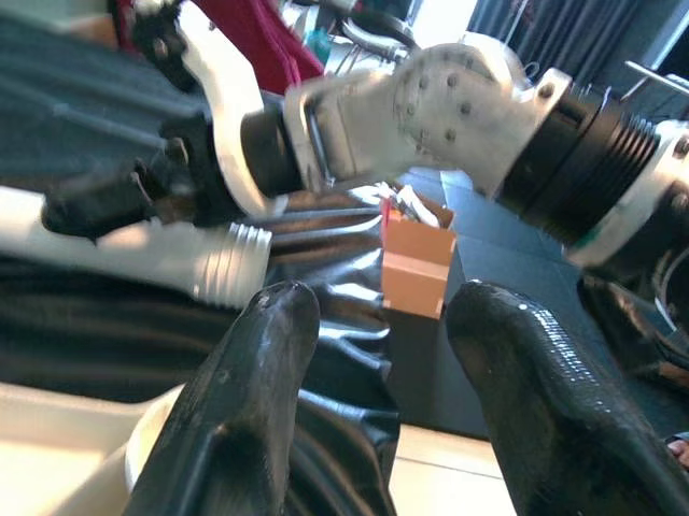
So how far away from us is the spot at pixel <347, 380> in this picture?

0.234 m.

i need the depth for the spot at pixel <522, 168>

0.169 m.

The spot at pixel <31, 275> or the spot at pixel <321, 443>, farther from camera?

The spot at pixel <31, 275>.

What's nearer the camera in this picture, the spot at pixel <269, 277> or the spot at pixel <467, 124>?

The spot at pixel <467, 124>.

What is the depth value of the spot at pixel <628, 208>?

0.161 m.

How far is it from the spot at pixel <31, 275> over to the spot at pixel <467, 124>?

0.243 m.

